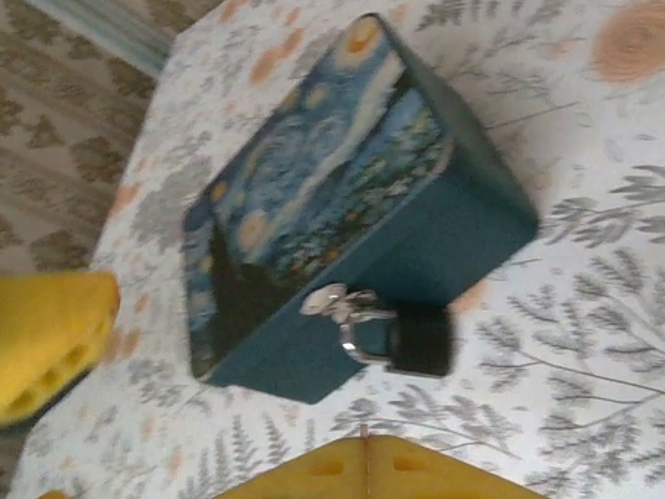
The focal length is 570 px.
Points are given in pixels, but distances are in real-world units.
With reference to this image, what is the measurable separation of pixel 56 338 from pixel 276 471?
158 mm

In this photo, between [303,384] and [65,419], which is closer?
[303,384]

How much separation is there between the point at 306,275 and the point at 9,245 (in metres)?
0.610

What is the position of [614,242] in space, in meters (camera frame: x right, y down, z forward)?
(0.116, -0.003, 0.229)

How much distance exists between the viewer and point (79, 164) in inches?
30.80

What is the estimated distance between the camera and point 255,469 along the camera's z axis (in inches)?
13.45

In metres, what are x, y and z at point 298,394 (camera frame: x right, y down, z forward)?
(-0.018, 0.078, 0.310)

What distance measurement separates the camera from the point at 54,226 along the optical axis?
0.756 meters

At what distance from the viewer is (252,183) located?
312 millimetres

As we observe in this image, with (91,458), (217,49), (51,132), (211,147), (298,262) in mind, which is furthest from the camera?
(51,132)

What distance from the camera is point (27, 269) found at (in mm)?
729

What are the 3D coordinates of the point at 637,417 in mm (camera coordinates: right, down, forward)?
(110, 60, 199)

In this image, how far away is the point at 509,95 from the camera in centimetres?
30.2

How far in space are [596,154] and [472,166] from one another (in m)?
0.072

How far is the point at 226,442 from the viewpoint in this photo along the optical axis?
0.372 metres

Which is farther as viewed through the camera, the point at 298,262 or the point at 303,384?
the point at 303,384

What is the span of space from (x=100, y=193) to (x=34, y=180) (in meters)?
0.083

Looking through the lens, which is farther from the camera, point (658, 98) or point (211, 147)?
point (211, 147)

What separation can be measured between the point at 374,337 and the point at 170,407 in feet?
0.757

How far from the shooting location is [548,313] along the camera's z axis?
23.9 centimetres

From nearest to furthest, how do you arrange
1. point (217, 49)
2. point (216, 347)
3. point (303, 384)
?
point (216, 347) < point (303, 384) < point (217, 49)

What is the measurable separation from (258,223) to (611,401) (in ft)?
0.589

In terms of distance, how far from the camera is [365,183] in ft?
0.787
